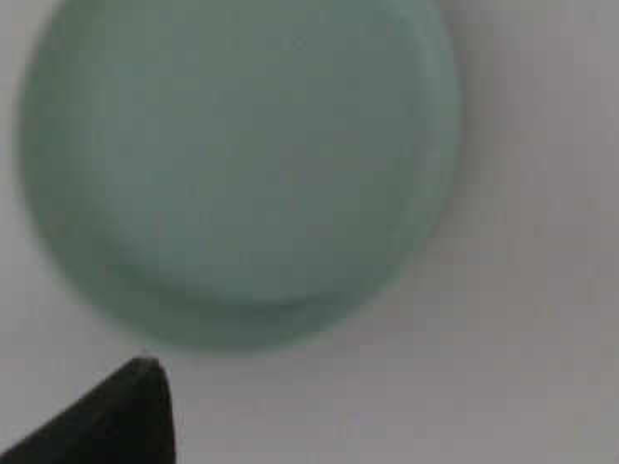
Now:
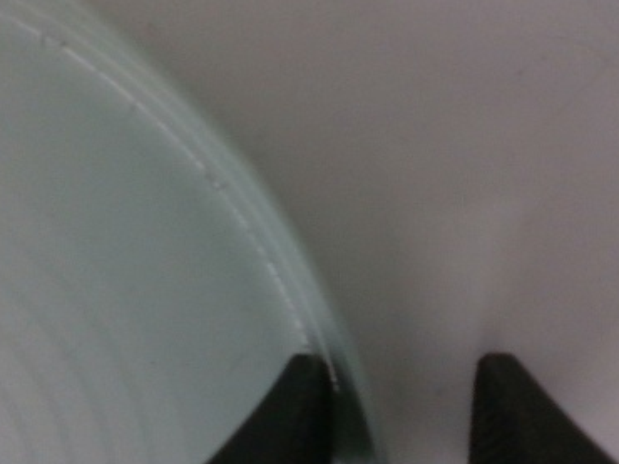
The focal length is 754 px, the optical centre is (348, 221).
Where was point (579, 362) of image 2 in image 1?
[524, 123]
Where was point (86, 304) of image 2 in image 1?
[337, 83]
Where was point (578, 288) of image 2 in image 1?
[524, 94]
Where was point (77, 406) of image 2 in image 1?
[325, 126]
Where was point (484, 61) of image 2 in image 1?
[494, 10]
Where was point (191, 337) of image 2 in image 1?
[376, 97]
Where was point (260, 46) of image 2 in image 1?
[412, 0]
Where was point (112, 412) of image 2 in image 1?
[339, 129]
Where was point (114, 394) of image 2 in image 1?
[341, 121]
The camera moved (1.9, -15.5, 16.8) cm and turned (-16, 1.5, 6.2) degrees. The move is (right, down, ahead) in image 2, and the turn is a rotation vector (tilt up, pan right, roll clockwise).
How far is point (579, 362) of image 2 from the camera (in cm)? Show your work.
Match in image 1: (524, 123)
Lens distortion: small
With the camera's turn undone = (524, 123) rotated by (16, -1.5, -6.2) degrees = (493, -123)
Parallax in y = -123 - 362 = -485 px
Pixels from centre = -123 - 221 = -344 px
Depth = (focal length * move down - pixels from centre * move ahead) / parallax = (754 * (-15.5) - (-344) * 16.8) / (-485) = (-11687 - (-5779.2)) / (-485) = -5907.8 / (-485) = 12.2 cm
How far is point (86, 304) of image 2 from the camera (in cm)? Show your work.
Match in image 1: (337, 83)
Lens distortion: small
With the camera's turn undone = (337, 83) rotated by (16, -1.5, -6.2) degrees = (287, -149)
Parallax in y = -149 - 304 = -453 px
Pixels from centre = -149 - 221 = -370 px
Depth = (focal length * move down - pixels from centre * move ahead) / parallax = (754 * (-15.5) - (-370) * 16.8) / (-453) = (-11687 - (-6216)) / (-453) = -5471 / (-453) = 12.1 cm
